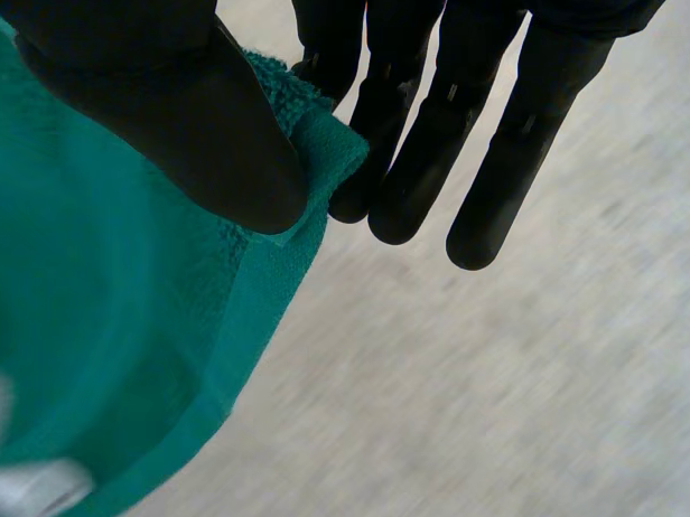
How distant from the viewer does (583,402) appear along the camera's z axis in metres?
0.552

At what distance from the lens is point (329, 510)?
0.499 metres

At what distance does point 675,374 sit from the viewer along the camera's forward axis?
57.1 centimetres

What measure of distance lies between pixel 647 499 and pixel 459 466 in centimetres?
23.0

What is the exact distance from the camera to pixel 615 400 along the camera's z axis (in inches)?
21.90

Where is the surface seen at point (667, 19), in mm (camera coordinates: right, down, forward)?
(529, -394, 725)

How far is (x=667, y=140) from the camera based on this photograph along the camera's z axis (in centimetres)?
66.2

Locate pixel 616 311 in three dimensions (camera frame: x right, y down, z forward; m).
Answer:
(0.360, 0.071, 0.587)

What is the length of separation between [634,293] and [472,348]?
0.793 feet

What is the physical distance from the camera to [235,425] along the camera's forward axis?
0.514 m

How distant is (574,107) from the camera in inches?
26.05

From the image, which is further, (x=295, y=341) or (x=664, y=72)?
(x=664, y=72)

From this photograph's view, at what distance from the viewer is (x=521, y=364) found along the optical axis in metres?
0.559

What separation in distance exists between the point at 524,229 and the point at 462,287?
124 millimetres

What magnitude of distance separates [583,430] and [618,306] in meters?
0.171

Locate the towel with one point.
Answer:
(109,326)

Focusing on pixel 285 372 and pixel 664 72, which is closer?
pixel 285 372
